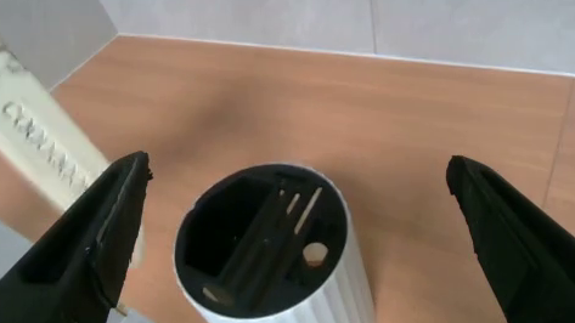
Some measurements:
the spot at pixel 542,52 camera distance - 61.8 cm
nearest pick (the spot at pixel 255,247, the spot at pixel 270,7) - the spot at pixel 255,247
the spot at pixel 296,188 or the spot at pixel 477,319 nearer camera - the spot at pixel 296,188
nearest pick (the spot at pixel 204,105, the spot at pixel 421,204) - the spot at pixel 421,204
